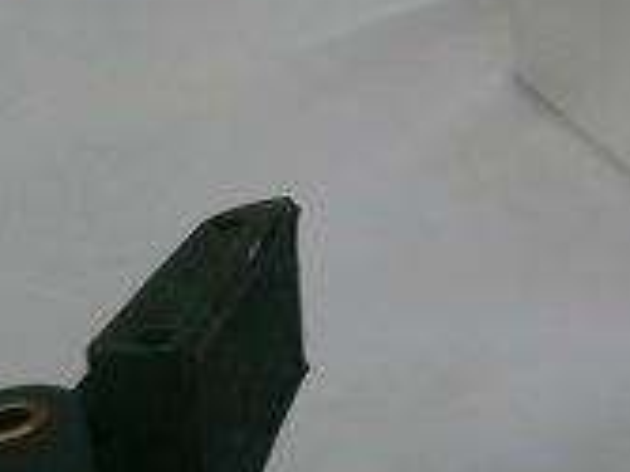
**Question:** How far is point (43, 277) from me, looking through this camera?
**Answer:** 24.1 centimeters

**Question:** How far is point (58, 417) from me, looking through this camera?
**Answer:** 7.2 centimeters

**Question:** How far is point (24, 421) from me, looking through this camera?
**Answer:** 7.3 centimeters

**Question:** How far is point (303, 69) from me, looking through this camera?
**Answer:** 29.1 centimeters

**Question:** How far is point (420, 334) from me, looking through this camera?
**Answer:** 20.7 centimeters

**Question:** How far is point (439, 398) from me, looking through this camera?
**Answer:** 19.4 centimeters

